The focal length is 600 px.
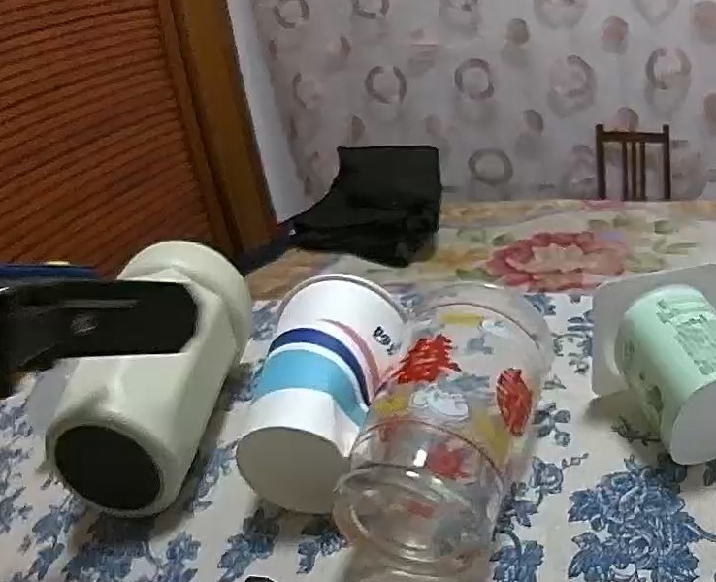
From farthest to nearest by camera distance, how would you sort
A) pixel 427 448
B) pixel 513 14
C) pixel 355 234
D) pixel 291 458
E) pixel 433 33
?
pixel 433 33
pixel 513 14
pixel 355 234
pixel 291 458
pixel 427 448

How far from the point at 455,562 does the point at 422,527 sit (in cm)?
1.7

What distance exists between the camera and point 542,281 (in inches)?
39.09

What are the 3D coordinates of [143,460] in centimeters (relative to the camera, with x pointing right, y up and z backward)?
(-9.3, -6.5, -23.5)

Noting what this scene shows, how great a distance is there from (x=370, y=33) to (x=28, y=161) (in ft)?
4.578

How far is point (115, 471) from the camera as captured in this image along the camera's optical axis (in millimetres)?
240

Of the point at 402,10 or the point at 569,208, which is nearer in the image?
the point at 569,208

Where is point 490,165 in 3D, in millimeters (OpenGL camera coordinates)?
(443, 450, -2039)

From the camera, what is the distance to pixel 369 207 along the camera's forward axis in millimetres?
1256

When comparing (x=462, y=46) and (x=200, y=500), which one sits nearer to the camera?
(x=200, y=500)

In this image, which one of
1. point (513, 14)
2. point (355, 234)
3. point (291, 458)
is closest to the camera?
point (291, 458)

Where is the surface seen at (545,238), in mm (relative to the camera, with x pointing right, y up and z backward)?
(370, 113, -1160)

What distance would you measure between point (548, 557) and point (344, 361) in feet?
0.344

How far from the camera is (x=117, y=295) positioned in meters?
0.141

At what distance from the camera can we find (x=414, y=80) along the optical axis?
2.020m

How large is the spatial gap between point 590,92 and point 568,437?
6.028ft

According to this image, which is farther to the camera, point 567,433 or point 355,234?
point 355,234

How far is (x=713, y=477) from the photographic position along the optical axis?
18.6 cm

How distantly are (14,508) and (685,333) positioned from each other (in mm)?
358

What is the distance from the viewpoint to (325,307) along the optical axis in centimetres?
25.2

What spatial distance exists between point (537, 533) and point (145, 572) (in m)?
0.163

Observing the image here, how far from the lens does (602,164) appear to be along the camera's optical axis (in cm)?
186.2

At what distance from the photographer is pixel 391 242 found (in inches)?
47.02
